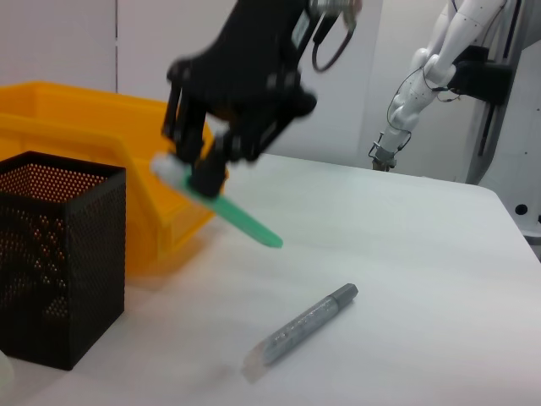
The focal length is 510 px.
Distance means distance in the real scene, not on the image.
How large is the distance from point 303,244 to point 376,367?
0.607ft

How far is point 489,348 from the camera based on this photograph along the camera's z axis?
37.6 centimetres

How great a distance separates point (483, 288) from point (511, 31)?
1.658 metres

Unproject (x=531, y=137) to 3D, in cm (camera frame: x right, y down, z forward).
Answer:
(96.7, -24.6, 189.2)

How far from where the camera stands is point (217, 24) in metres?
0.791

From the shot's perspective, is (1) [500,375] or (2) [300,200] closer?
(1) [500,375]

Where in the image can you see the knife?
[243,222]

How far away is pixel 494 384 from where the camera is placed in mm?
339

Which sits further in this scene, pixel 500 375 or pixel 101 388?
pixel 500 375

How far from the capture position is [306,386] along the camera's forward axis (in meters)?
0.320

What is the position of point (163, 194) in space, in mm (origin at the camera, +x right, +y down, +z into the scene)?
(-101, -11, 513)

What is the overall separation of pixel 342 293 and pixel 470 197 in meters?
0.376

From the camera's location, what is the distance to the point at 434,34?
2043 millimetres

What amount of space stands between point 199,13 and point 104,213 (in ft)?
1.837

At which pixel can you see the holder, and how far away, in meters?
(60, 253), 0.284 meters

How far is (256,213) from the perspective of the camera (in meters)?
0.576

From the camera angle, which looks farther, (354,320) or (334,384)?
(354,320)

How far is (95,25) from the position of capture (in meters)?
0.804

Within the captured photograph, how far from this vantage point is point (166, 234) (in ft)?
1.284
